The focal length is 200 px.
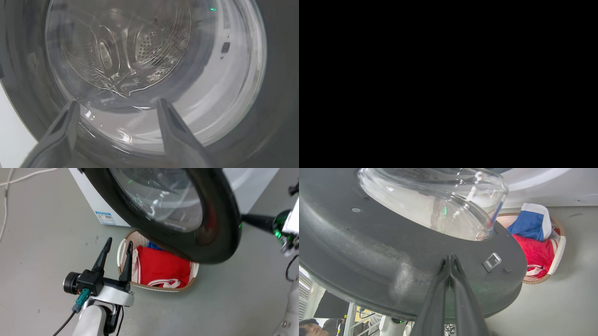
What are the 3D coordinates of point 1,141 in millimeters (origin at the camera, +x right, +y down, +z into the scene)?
(-328, 128, 392)

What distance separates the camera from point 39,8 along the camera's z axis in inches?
11.57

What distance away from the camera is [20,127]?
0.39 metres

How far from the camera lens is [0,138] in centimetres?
38.8

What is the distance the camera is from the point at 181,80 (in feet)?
1.46

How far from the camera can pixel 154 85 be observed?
1.471 ft

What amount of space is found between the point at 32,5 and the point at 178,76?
308 mm

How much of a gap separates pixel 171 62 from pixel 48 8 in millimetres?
259

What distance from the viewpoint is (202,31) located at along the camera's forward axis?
0.40 meters

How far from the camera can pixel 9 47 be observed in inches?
11.15

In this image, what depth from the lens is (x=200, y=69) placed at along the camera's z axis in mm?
431

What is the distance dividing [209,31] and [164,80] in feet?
0.45

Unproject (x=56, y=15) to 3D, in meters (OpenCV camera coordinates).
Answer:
(-0.158, -0.117, 0.321)

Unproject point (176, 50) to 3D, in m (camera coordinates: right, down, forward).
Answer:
(0.056, -0.069, 0.424)

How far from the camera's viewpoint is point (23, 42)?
0.29m
